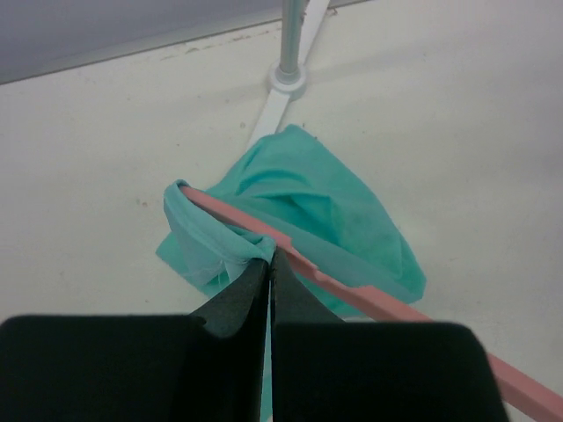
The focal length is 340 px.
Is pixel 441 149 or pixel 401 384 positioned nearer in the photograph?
pixel 401 384

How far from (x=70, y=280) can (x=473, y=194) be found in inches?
22.69

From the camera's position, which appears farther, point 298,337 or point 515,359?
point 515,359

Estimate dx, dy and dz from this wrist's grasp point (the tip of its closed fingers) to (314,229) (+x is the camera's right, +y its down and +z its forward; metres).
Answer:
(0.041, -0.005, 0.262)

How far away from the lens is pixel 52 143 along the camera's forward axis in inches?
19.93

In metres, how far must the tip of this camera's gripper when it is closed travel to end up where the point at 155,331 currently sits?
0.12

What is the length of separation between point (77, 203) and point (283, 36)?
14.36 inches

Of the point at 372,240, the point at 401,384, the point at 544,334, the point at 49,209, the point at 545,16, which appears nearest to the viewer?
the point at 401,384

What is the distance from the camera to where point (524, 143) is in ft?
1.65

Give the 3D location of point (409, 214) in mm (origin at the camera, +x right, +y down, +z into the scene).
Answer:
(172, 0, 482)

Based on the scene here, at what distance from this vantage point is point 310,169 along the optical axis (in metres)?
0.42

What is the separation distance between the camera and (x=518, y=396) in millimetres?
116

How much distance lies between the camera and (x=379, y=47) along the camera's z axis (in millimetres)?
537

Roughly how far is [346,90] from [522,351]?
436mm

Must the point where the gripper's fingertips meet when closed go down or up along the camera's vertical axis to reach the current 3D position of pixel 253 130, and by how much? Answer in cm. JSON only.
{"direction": "up", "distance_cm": 14.8}

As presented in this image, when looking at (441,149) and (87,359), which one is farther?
(441,149)

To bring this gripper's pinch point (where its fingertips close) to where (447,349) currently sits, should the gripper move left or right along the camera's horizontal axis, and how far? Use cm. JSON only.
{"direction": "right", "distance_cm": 2.4}

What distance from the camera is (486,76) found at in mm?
526

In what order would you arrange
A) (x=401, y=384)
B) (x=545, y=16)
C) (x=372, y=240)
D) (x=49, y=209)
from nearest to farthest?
(x=401, y=384)
(x=372, y=240)
(x=49, y=209)
(x=545, y=16)

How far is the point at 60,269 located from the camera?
0.47 m

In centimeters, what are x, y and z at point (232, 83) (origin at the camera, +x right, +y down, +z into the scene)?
(-8.4, -19.9, 52.5)

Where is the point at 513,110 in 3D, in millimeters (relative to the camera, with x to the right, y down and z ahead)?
(343, -157, 514)

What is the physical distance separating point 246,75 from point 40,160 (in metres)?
0.33

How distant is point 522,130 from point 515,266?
0.675ft

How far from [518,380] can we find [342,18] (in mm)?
571

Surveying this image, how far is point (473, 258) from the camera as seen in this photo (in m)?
0.47

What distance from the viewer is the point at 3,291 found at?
46.2 centimetres
